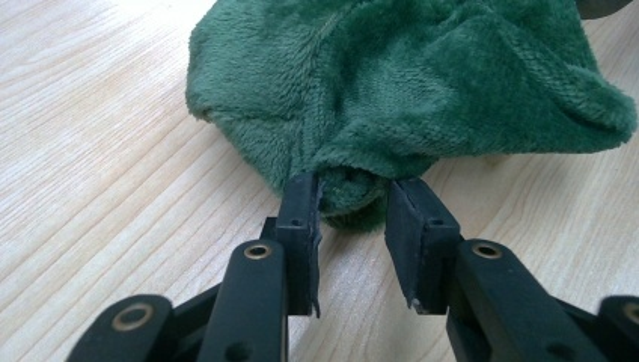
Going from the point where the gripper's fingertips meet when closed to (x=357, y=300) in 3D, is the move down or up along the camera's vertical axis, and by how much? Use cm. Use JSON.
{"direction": "down", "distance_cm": 3.6}

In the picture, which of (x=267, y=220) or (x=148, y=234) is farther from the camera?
(x=148, y=234)

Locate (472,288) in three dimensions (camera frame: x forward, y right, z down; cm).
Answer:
(6.3, 3.0, 2.1)

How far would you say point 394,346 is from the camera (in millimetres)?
113

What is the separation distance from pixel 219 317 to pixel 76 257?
11.0 centimetres

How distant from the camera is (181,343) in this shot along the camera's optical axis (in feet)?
0.20

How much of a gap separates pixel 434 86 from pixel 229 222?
9.3 cm

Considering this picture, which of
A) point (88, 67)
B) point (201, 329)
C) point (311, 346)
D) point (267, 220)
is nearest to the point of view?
point (201, 329)

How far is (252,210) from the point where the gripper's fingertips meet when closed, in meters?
0.04

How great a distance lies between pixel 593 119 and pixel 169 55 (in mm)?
187

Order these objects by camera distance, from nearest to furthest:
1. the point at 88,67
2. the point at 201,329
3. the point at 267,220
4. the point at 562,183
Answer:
the point at 201,329 → the point at 267,220 → the point at 562,183 → the point at 88,67

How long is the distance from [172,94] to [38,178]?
0.231ft

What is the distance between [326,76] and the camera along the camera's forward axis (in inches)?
3.73

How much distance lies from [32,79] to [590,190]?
0.28 meters

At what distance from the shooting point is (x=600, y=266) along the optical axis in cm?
12.3

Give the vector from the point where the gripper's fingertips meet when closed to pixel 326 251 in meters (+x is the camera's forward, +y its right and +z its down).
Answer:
(0.015, -0.007, 0.020)

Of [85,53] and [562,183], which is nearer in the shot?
[562,183]

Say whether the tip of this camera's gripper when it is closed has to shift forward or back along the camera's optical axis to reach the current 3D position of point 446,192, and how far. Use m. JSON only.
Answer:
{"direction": "forward", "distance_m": 0.025}

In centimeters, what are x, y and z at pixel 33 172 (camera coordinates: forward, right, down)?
(14.8, -13.0, -0.4)

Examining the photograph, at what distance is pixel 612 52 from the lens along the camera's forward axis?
0.17 m

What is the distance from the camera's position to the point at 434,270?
7.6 centimetres

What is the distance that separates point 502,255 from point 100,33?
0.746 ft

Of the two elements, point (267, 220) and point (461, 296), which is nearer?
point (461, 296)

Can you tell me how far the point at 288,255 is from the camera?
0.248ft

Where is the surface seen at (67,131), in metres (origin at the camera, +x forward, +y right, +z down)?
(0.157, -0.123, -0.024)

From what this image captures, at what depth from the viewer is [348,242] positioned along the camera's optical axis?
0.416 feet

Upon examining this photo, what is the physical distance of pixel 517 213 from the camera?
0.13 metres
